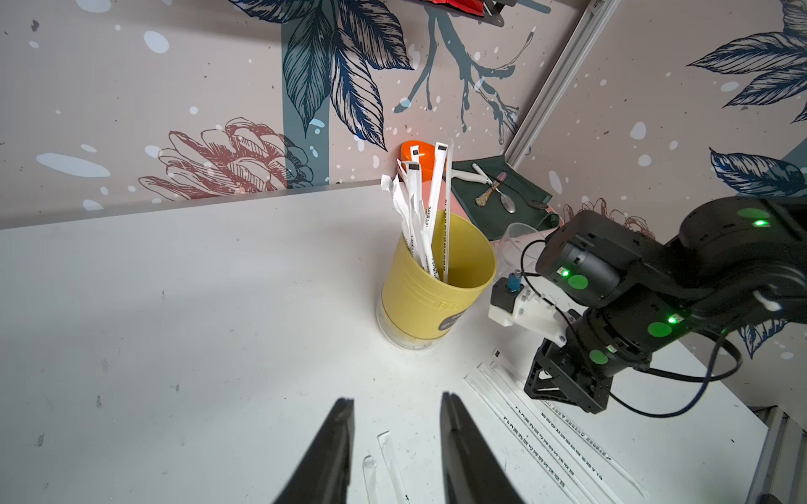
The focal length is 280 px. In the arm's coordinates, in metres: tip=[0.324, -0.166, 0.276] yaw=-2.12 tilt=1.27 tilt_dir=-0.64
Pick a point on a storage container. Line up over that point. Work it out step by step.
Storage container: at (429, 301)
Going straight down, the gripper lands at: (326, 500)
Gap right in the image ≈ 0.074 m
Gap up in the image ≈ 0.146 m
Image right, in the arm's axes = (cos(yaw), sin(yaw)) = (cos(-2.12), sin(-2.12)) = (-0.522, -0.853)
Image up, in the arm's axes = (-sin(yaw), cos(yaw)) = (0.853, -0.522)
Move = gap right × image right + gap up × image up = 0.074 × (-0.522, -0.853) + 0.146 × (0.853, -0.522) = (0.086, -0.139) m
Target = tip + move = (0.324, -0.166) + (0.086, -0.139) = (0.410, -0.305) m
Distance to move = √(0.086² + (-0.139)²) = 0.163 m
Lined up to begin with (within 0.02 m)? 0.163 ≥ 0.02, so no
